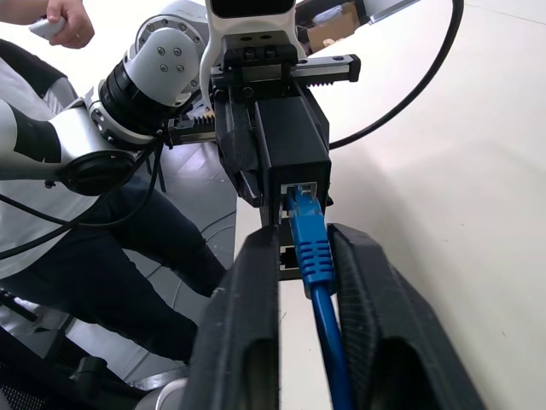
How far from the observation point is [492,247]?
210 millimetres

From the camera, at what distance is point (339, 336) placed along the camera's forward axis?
0.076m

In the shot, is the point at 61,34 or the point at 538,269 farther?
the point at 61,34

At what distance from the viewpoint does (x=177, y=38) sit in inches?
8.83

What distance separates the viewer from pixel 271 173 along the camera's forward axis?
0.105 meters

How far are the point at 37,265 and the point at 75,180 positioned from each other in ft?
1.199

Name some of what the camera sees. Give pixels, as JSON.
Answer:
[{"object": "blue Ethernet cable", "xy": [310, 247]}]

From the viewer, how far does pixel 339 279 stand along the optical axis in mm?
81

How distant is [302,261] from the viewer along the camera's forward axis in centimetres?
9.0

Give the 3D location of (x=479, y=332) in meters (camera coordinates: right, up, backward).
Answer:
(0.114, -0.069, -0.180)

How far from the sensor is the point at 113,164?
0.968 feet

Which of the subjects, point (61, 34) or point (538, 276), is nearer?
point (538, 276)

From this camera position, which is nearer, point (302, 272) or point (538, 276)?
point (302, 272)

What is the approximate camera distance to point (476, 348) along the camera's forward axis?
0.175 metres

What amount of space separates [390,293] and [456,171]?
24.1cm

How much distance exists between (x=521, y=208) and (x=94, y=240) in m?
0.623

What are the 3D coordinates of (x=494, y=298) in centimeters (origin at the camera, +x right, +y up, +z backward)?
(12.8, -5.3, -18.9)

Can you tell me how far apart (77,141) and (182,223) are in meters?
0.531
